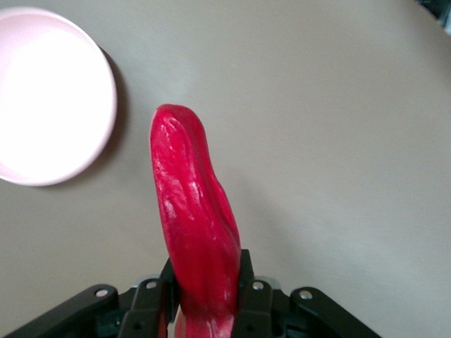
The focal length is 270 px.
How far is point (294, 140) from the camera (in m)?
0.33
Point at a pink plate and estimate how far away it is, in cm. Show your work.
Pixel: (49, 98)
Endpoints: (58, 15), (58, 183)
Apparent size = 183 − 15 = 168 px
Physical size ≈ 18.9 cm
Depth = focal length × physical size / apparent size = 270 × 18.9 / 168 = 30.4 cm
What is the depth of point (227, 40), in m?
0.33
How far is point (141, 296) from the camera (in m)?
0.11
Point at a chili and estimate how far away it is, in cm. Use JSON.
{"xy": [194, 211], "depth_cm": 11.9}
